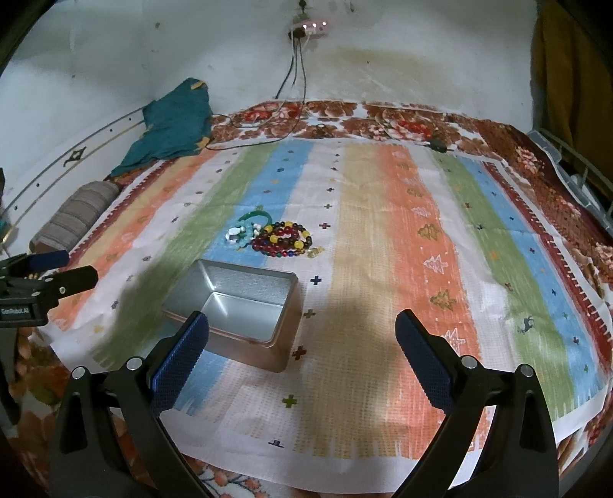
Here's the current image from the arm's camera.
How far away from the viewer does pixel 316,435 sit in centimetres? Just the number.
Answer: 17.2
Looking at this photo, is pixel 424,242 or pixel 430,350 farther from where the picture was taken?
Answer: pixel 424,242
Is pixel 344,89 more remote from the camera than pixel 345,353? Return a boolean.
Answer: true
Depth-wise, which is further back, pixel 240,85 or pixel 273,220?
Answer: pixel 240,85
